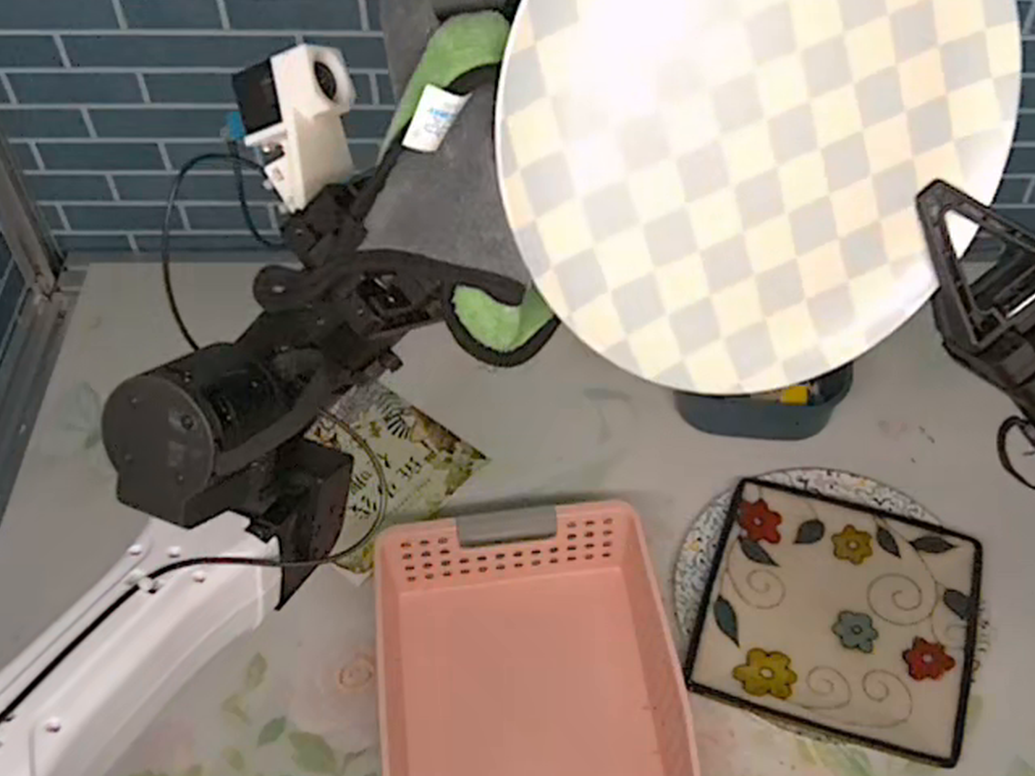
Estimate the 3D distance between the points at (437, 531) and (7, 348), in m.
0.574
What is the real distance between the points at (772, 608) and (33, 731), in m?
0.632
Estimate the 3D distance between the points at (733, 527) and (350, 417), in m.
0.364
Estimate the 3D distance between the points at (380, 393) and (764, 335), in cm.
62.4
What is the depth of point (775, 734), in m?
0.905
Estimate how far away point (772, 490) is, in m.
1.038
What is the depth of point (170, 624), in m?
0.518
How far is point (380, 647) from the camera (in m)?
0.867
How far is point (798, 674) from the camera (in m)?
0.925
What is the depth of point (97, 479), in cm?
106.0
